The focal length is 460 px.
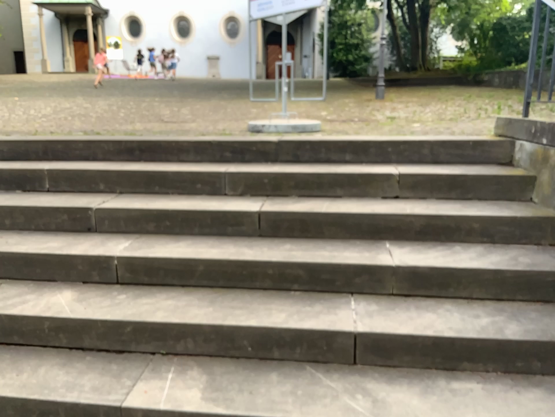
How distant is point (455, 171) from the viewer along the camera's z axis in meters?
2.59

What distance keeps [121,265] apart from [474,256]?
5.51 feet

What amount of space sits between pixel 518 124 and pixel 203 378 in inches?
91.2

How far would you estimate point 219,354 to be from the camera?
1886mm

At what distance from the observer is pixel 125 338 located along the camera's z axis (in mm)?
1941

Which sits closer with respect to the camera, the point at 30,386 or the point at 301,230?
the point at 30,386

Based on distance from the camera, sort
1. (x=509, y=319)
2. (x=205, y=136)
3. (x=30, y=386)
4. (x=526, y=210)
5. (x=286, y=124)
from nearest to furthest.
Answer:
(x=30, y=386), (x=509, y=319), (x=526, y=210), (x=205, y=136), (x=286, y=124)

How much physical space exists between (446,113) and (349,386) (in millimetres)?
3328

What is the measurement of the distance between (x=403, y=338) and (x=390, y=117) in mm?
2770

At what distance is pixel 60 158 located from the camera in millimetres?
2992

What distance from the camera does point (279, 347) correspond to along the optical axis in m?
1.84

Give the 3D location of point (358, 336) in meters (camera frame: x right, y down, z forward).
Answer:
(0.33, 0.50, 1.83)

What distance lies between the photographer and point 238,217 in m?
2.50

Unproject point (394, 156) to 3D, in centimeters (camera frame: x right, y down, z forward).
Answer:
(71, -31, 272)

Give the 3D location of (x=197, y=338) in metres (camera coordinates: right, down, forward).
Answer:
(-0.31, 0.53, 1.90)

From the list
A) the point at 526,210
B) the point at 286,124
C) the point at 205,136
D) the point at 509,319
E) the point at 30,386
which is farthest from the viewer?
the point at 286,124

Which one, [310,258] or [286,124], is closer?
[310,258]

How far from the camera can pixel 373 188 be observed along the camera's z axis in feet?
8.37

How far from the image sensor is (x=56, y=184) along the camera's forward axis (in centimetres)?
274

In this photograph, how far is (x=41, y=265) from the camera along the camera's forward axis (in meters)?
2.32

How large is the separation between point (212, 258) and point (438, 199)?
122cm

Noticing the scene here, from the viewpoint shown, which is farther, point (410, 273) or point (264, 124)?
point (264, 124)

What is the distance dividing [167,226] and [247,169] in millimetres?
586
